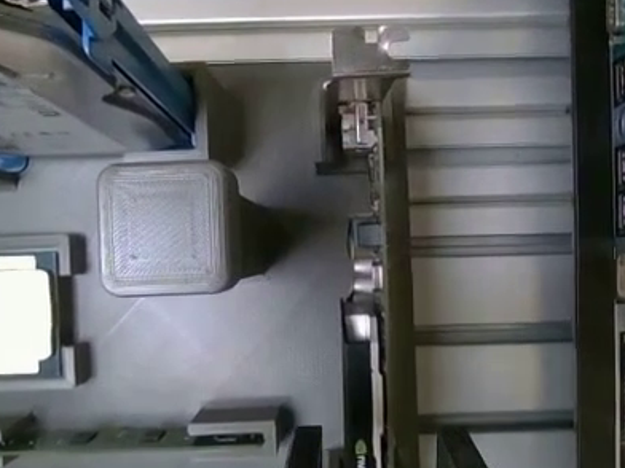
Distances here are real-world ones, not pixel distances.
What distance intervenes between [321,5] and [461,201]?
0.11 metres

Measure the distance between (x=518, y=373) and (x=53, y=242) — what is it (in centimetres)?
20.7

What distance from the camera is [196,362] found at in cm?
27.2

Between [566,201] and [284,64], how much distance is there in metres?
0.14

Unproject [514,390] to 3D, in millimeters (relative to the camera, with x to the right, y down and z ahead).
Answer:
(89, 69, 272)

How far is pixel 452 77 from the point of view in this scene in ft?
0.91

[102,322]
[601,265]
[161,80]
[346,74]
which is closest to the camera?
[346,74]

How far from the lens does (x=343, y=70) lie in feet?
0.51

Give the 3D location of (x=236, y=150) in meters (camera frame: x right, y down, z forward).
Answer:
(-0.032, -0.036, 0.274)

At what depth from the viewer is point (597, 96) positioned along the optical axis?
25.3 cm

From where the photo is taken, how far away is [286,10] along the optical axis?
28.1 cm

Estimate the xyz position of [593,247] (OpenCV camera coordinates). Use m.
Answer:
(0.115, 0.006, 0.253)

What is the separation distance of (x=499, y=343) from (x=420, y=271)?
0.155ft

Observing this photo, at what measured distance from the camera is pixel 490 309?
0.27 metres

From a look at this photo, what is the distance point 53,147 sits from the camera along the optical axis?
0.25 m

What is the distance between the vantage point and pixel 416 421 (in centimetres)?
27.0

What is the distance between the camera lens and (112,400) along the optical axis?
0.896ft

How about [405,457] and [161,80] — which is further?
[405,457]

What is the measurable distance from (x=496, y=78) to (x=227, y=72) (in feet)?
0.39

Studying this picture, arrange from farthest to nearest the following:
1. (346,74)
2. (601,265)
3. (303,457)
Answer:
(601,265) > (346,74) > (303,457)

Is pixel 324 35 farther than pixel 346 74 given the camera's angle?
Yes

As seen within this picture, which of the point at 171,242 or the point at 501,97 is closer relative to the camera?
the point at 171,242

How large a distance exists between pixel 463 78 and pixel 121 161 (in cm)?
15.2
